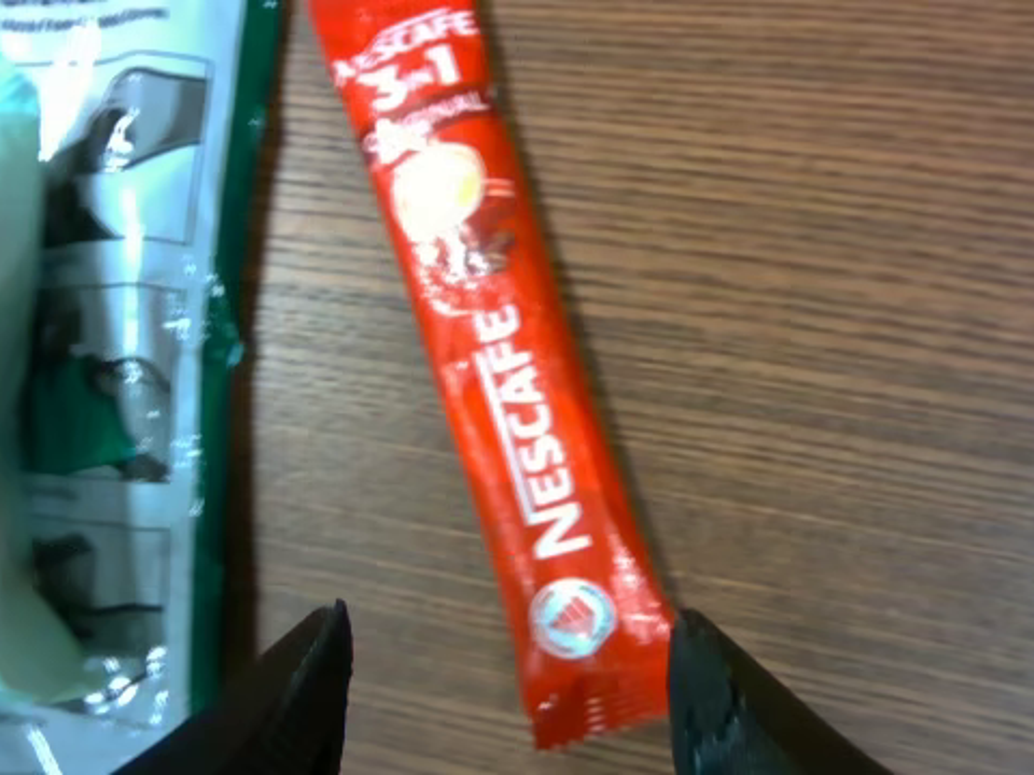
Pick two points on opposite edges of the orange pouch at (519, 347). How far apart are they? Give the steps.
Physical span ~ 2.7 cm
Edge pixels: (436, 373), (570, 332)
Span in the image = sqrt((570 - 436)**2 + (373 - 332)**2) = 140 px
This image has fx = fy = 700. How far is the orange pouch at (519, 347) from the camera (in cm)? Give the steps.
Depth = focal length * physical span / span in the image = 700 * 2.7 / 140 = 13.5 cm
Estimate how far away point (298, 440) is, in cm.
14.7
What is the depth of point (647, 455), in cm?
13.6
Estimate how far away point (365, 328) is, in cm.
14.6
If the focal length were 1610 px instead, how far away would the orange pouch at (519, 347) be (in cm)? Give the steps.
Depth = focal length * physical span / span in the image = 1610 * 2.7 / 140 = 31.1 cm
